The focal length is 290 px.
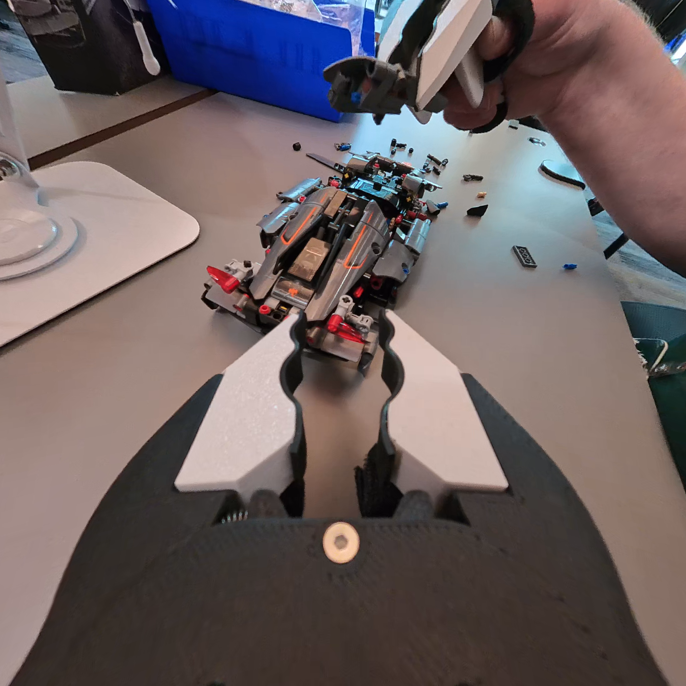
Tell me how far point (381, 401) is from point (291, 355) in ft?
0.353

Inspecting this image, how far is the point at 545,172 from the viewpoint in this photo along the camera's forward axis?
0.466 meters

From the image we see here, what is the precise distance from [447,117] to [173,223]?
26.4 centimetres

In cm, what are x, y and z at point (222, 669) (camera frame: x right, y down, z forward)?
(-1.6, 4.2, 3.7)

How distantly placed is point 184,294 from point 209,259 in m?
0.043

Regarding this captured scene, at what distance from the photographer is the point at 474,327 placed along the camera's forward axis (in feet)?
0.803

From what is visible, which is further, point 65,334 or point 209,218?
point 209,218

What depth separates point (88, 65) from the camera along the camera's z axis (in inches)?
13.96

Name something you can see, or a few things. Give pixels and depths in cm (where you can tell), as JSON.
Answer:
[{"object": "car", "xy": [326, 241]}, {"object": "table", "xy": [148, 371], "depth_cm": 17.9}, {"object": "red light", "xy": [343, 328], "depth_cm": 15.6}]

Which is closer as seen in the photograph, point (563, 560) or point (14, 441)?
point (563, 560)

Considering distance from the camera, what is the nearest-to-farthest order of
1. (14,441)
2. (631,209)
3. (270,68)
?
(14,441)
(631,209)
(270,68)

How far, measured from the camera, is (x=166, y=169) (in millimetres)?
306

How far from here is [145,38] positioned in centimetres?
19.7

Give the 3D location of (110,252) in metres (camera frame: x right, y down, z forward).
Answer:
(-0.181, -0.070, 0.224)

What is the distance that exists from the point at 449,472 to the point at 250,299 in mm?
145

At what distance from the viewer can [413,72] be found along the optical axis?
0.657 feet

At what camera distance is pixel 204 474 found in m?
0.064

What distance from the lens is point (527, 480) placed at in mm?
62
